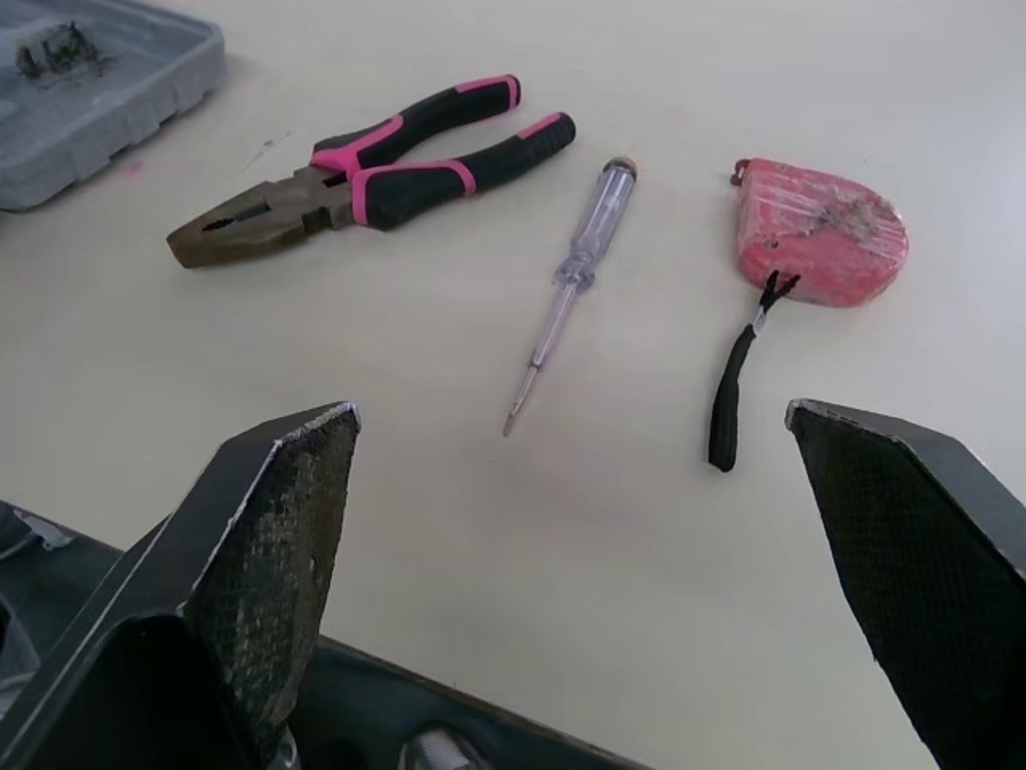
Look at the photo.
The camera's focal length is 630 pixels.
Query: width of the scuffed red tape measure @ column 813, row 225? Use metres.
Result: Around 0.058 m
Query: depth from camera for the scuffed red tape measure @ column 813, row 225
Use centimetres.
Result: Around 22.1 cm
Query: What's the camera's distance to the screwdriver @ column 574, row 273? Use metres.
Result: Around 0.212 m
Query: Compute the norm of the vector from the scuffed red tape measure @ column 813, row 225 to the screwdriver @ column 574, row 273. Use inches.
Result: Around 3.5 in
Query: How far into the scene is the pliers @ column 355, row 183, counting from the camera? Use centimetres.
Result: Around 21.9 cm
